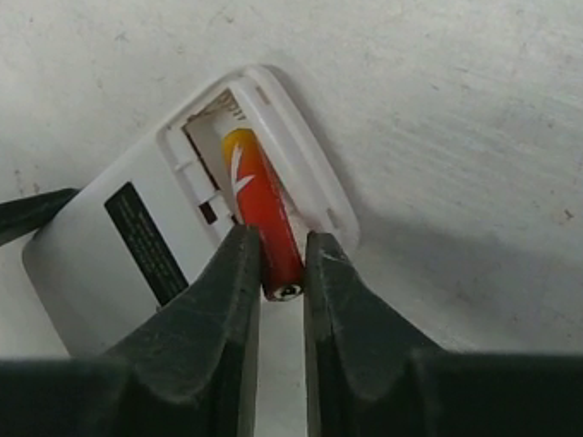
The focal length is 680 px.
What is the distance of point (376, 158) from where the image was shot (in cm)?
15.5

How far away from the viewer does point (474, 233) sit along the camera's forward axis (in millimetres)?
146

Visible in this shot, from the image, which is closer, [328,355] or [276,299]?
[328,355]

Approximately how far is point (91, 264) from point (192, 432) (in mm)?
167

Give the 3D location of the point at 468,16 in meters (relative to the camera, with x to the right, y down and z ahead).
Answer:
(0.035, -0.040, 0.130)

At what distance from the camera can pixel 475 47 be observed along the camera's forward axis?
13.1cm

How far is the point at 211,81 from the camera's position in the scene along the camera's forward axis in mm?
174

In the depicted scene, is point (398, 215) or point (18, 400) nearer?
point (18, 400)

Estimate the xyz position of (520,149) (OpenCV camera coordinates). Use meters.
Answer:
(0.046, -0.014, 0.133)

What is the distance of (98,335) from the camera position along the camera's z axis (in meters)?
0.222

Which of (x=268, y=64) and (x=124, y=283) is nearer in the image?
(x=268, y=64)

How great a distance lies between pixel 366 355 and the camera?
0.081m

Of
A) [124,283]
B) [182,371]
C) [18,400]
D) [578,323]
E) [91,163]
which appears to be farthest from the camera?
[91,163]

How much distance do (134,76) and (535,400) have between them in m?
0.180

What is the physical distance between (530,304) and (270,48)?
83 millimetres

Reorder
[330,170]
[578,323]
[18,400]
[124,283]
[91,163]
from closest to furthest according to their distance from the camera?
[18,400] < [578,323] < [330,170] < [124,283] < [91,163]

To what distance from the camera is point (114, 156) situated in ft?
0.705

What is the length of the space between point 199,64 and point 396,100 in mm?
59

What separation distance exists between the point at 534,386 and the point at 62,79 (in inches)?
8.28

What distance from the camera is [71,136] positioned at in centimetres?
22.6

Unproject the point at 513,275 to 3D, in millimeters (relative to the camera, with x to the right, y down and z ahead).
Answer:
(47, 12, 144)

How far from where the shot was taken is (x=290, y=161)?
6.12 inches

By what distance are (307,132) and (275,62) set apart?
0.020 m
